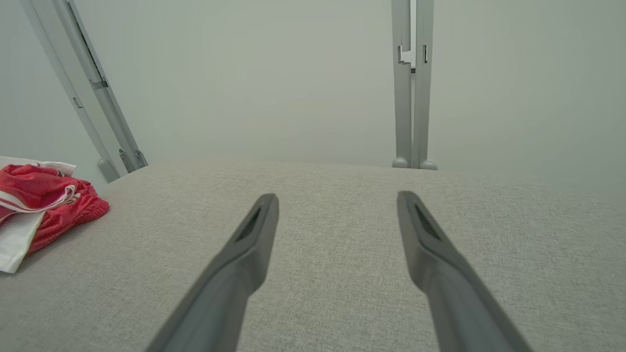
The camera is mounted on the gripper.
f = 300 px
closest to cam between the spot at pixel (266, 173) and the spot at pixel (190, 84)? Tell me briefly.
=> Closer: the spot at pixel (266, 173)
How far back from the lens is the spot at pixel (446, 27) in meters? Answer in a sentence.
=> The spot at pixel (446, 27) sits about 0.573 m away.
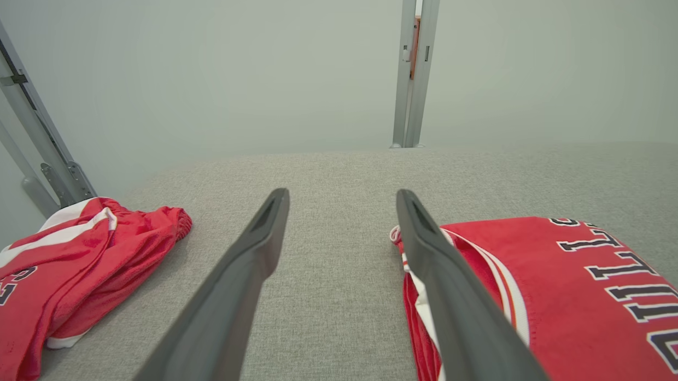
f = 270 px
closest to cam between the spot at pixel (587, 21) and the spot at pixel (118, 343)? Tell me briefly.
=> Closer: the spot at pixel (118, 343)
How far back from the lens is the spot at pixel (462, 132) in meters? Answer in a sentence.
=> The spot at pixel (462, 132) sits about 0.768 m away.
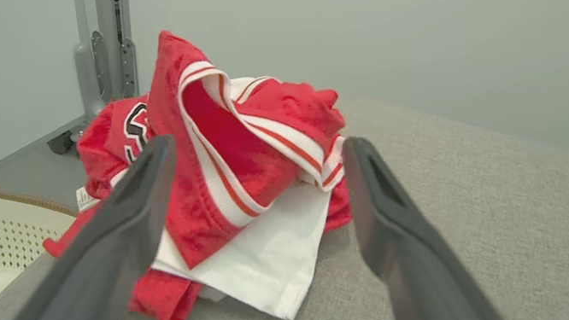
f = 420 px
closest to cam between the spot at pixel (411, 162) and the spot at pixel (524, 255)? Tell me briefly.
=> Closer: the spot at pixel (524, 255)
How far back from the lens is the spot at pixel (70, 78) in meters? Answer in a sentence.
=> The spot at pixel (70, 78) sits about 0.870 m away.
